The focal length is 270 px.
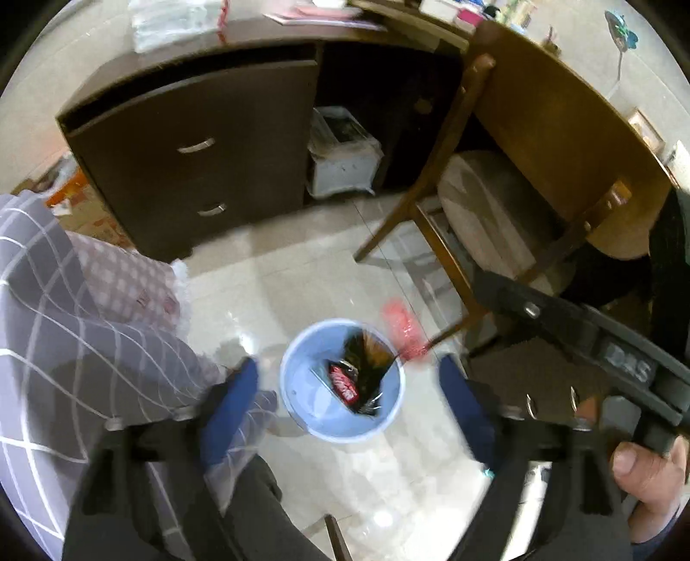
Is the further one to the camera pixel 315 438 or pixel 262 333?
pixel 262 333

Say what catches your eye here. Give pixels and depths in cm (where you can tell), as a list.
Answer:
- dark drawer cabinet (194,146): 46.6 cm
- wooden chair (482,203): 54.9 cm
- white box (345,151): 76.5 cm
- black snack wrapper (362,367)
- grey checked cloth (64,323)
- light blue bin (302,414)

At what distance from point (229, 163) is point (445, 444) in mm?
1038

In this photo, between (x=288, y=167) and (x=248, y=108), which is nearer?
(x=248, y=108)

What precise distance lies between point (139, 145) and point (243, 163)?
0.281m

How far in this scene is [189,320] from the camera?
41.2cm

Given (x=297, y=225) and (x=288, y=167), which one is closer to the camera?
(x=288, y=167)

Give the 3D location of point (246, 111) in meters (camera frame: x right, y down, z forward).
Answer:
(-0.215, -0.382, 0.451)

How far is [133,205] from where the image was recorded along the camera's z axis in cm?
50.0

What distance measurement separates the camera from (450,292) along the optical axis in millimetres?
943

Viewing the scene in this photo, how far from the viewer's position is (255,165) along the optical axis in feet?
2.021

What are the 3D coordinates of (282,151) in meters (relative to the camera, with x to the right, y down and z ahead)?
(-0.168, -0.357, 0.613)

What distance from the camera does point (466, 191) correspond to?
0.553 meters

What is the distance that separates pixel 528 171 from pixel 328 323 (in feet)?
1.506

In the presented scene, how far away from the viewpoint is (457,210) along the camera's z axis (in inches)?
21.09

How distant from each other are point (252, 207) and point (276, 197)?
0.083m

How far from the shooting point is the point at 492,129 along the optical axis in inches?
13.05

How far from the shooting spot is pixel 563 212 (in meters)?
0.281
